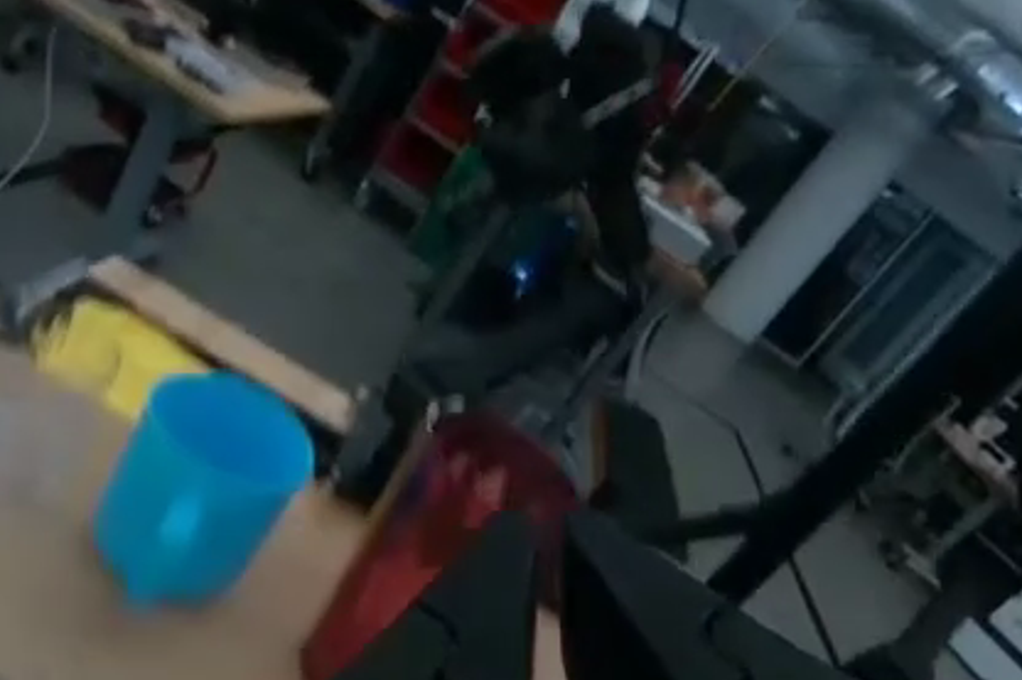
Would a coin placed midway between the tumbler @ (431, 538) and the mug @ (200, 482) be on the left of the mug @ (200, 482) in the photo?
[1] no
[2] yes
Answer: 1
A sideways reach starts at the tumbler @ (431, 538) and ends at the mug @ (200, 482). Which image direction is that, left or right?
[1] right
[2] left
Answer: 2
